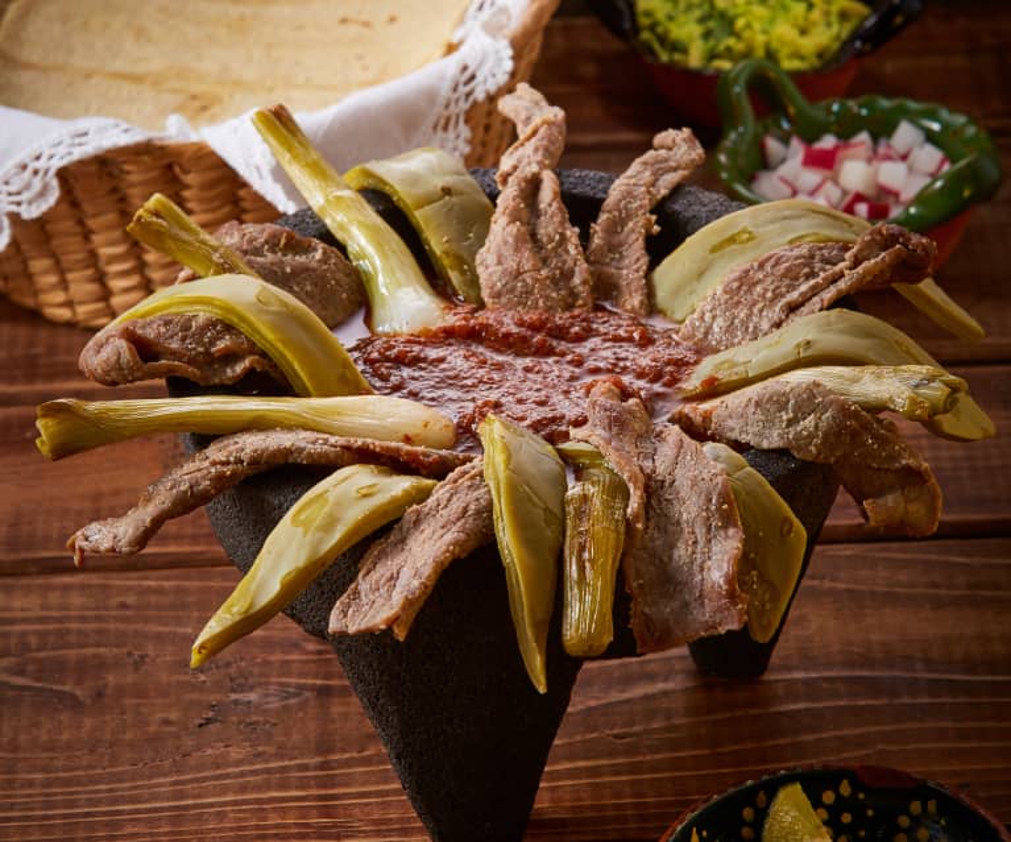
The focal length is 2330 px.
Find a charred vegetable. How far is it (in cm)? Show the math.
Pixel: (237, 415)
Opposite edges: (36, 423), (447, 419)
Apparent size = √((447 - 36)² + (423 - 419)²) = 411 px
Physical size ≈ 13.2 cm
Distance = focal length · physical size / apparent size = 2330 · 13.2 / 411 = 74.8 cm
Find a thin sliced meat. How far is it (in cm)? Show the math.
Pixel: (237, 469)
Opposite edges: (71, 536), (471, 457)
Apparent size = √((471 - 71)² + (536 - 457)²) = 408 px
Physical size ≈ 12.8 cm
Distance = focal length · physical size / apparent size = 2330 · 12.8 / 408 = 73.1 cm
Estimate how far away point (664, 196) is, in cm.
87.0
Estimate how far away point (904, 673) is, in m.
0.90
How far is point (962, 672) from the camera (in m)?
0.90
